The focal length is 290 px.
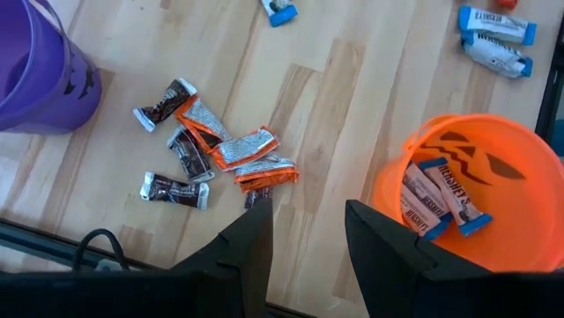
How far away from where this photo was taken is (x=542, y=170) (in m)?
0.244

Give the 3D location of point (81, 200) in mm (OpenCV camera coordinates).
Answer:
(-239, 46, 333)

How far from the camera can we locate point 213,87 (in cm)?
34.8

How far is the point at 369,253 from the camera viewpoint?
83 mm

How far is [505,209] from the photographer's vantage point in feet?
0.935

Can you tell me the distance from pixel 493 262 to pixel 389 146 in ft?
0.514

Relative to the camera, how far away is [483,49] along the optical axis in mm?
345

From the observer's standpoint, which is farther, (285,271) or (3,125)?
(285,271)

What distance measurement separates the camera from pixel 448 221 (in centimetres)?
31.8

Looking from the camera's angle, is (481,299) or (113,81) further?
(113,81)

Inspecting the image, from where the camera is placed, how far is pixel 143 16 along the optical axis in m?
0.352

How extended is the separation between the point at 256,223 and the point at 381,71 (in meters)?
0.327

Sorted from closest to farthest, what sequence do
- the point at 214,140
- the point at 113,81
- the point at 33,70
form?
1. the point at 33,70
2. the point at 214,140
3. the point at 113,81

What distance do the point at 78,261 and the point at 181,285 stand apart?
35.1cm

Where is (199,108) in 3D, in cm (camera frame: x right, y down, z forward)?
(-9.9, -6.3, 33.4)

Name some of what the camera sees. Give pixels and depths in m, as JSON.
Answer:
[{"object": "orange basket", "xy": [493, 151], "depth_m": 0.277}]

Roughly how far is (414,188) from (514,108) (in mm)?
176

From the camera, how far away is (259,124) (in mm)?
346
